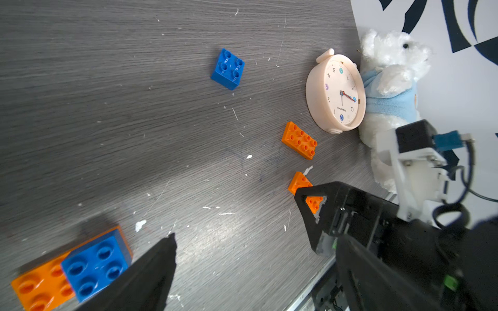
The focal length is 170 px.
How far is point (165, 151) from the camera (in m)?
0.185
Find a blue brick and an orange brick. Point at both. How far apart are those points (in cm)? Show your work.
Blue brick: pixel (227, 73), depth ≈ 20.7 cm
Orange brick: pixel (296, 138), depth ≈ 27.1 cm
Difference in the image plane ≈ 12.0 cm
Depth difference = 27.1 - 20.7 = 6.4 cm
Straight-line distance = √(difference in the image plane² + depth difference²) = √(12.0² + 6.4²) = 13.6 cm
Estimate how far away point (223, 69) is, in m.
0.200
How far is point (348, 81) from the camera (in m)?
0.324
